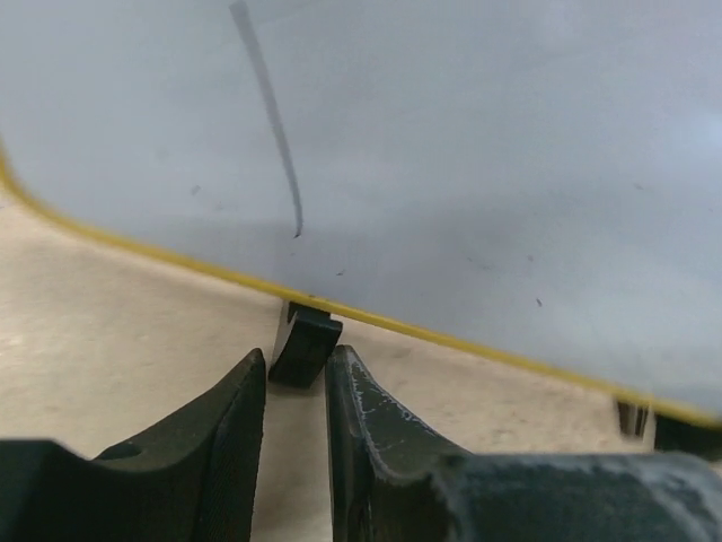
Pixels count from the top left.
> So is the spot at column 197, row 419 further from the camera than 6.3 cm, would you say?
yes
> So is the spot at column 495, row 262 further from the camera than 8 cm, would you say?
yes
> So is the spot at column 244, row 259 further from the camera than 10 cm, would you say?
yes
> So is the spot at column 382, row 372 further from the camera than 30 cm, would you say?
no
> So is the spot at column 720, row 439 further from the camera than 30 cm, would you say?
no
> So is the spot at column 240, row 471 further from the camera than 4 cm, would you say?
yes
